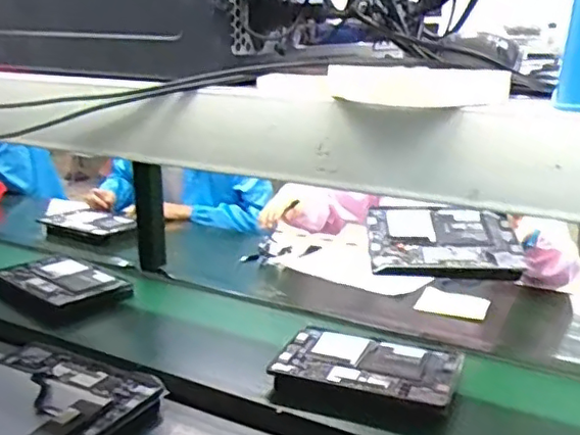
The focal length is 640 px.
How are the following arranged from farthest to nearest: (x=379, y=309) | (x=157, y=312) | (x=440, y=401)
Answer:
(x=379, y=309), (x=157, y=312), (x=440, y=401)

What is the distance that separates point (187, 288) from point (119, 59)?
2.984ft

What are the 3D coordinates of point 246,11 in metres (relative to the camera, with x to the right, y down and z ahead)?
(-0.028, -0.133, 0.413)

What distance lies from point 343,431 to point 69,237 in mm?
1088

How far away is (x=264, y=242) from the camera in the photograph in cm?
147.3

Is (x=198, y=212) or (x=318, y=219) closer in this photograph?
(x=318, y=219)

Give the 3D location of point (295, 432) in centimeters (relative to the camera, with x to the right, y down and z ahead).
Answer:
(0.7, 28.9, 86.2)

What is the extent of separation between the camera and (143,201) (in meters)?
1.269

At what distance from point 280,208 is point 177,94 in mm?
1039

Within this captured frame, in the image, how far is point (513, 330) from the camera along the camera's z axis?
1.313 meters

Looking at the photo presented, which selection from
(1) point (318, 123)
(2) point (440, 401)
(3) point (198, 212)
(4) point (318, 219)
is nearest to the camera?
(1) point (318, 123)

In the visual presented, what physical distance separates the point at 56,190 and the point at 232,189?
90.3 centimetres

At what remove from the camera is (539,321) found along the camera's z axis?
1311 mm

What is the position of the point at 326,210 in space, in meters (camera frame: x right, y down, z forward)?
(0.086, -0.016, 1.532)

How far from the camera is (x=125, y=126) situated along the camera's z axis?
1.357 ft

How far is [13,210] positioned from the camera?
2284mm

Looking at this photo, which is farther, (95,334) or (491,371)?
(95,334)

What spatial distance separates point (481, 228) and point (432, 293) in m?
0.200

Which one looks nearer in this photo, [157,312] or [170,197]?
[157,312]

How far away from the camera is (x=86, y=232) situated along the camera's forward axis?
1.693 m

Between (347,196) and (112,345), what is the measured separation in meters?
0.667

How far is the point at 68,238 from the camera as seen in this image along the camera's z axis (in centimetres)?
169.6

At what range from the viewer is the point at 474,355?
1.105 m
